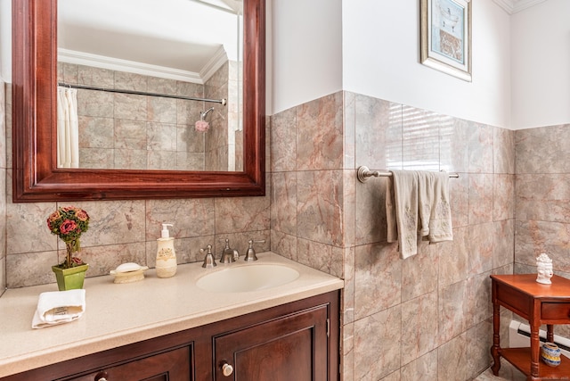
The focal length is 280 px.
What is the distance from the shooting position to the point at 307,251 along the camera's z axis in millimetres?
1381

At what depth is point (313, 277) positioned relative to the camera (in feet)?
4.00

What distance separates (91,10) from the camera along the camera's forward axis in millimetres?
1248

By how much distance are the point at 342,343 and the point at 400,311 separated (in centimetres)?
37

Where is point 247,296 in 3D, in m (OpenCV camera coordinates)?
(-0.13, 0.37, 1.00)

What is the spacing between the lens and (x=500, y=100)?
79.4 inches

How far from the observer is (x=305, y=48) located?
138cm

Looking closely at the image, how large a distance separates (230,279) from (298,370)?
51 cm

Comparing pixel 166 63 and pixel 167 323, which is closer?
pixel 167 323

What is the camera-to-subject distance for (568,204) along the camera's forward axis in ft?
6.00

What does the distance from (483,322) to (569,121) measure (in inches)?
55.3

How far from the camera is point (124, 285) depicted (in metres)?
1.15

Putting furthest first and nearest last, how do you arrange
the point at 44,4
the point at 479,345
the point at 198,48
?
the point at 479,345 → the point at 198,48 → the point at 44,4

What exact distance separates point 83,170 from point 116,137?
0.20m

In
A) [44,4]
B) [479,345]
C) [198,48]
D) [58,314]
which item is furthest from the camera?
[479,345]

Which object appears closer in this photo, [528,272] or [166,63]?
[166,63]

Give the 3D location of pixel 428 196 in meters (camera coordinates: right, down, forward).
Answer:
(0.69, 0.03, 1.36)

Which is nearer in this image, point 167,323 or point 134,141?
point 167,323

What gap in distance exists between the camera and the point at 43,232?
45.2 inches

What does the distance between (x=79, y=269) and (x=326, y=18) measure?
1.41m

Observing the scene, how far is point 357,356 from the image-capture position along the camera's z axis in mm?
1227

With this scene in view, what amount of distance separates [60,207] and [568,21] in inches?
120

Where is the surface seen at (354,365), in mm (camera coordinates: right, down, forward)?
(299, 746, 1218)
